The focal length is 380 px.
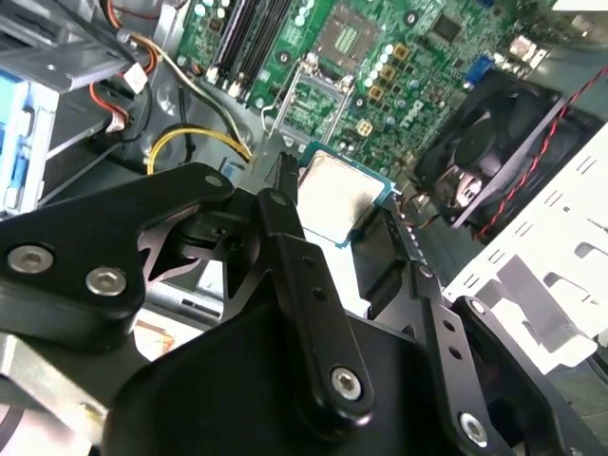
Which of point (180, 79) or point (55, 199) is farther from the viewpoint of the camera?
point (180, 79)

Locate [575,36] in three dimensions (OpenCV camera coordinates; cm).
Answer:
(18.2, -12.6, 24.8)

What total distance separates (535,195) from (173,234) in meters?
0.199

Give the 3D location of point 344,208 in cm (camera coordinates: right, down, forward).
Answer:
(1.7, -0.7, 15.5)

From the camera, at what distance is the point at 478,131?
0.247 m

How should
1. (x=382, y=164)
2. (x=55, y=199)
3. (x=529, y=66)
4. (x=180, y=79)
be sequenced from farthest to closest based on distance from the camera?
(x=382, y=164), (x=180, y=79), (x=529, y=66), (x=55, y=199)

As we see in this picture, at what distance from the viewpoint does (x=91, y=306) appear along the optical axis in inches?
2.39

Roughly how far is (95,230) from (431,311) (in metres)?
0.082

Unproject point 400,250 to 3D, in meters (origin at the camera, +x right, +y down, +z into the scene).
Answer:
(0.034, 0.009, 0.130)

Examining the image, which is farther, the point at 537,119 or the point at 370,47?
the point at 370,47

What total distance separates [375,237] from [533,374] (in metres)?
0.068

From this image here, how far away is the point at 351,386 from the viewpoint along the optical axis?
0.212ft

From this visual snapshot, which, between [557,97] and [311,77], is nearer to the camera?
[557,97]

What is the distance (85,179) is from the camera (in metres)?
0.310

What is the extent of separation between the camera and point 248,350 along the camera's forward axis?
6.9 cm

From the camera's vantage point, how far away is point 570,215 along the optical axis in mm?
396

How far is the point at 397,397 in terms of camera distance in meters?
0.076

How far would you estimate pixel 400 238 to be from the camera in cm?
13.8

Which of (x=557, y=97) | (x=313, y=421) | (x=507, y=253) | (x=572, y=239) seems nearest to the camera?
(x=313, y=421)

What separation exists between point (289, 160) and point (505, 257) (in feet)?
0.502

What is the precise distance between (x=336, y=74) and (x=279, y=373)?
0.967 ft

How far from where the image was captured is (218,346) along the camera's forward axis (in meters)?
0.067

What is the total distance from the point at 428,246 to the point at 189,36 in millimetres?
256
